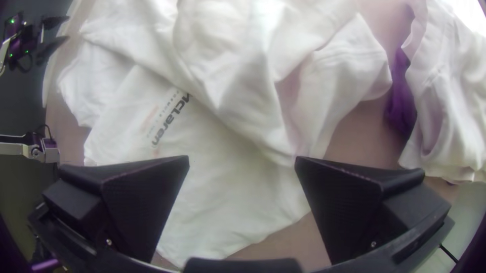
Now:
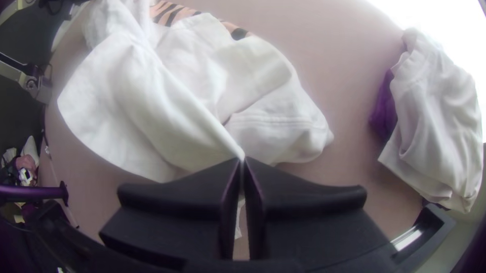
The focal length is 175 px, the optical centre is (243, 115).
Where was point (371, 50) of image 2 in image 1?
[372, 22]
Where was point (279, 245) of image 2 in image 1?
on the gripper
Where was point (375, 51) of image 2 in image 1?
[378, 23]
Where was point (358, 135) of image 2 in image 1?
[375, 135]
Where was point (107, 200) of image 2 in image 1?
hidden
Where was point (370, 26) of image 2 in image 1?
out of view
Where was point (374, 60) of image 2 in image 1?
[379, 35]
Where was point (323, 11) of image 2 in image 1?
out of view
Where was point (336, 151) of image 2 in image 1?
[352, 160]
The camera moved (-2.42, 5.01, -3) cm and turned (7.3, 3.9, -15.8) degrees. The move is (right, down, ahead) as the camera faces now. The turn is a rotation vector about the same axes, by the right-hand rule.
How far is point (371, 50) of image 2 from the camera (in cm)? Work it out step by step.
Match in image 1: (372, 22)
Lens distortion: too large to triangulate
Depth ≈ 19.2 cm
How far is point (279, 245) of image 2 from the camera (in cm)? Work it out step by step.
Match in image 1: it moves with the camera, so can't triangulate
Depth ≈ 3.0 cm
